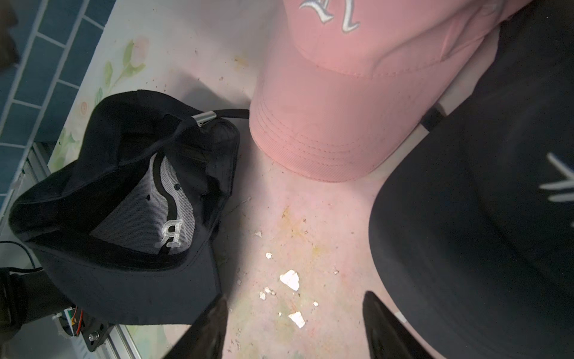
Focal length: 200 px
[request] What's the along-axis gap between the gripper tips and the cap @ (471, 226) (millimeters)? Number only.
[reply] 50
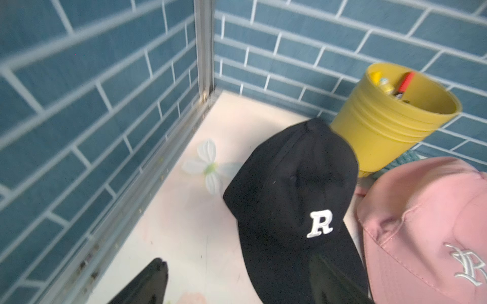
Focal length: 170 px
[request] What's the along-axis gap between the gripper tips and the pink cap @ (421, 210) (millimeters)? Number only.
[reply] 104
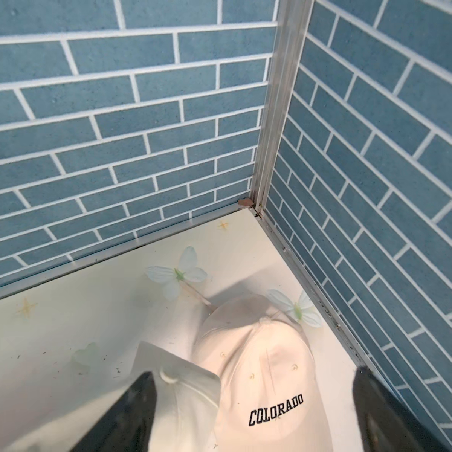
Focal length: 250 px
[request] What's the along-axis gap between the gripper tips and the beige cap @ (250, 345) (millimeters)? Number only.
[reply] 197
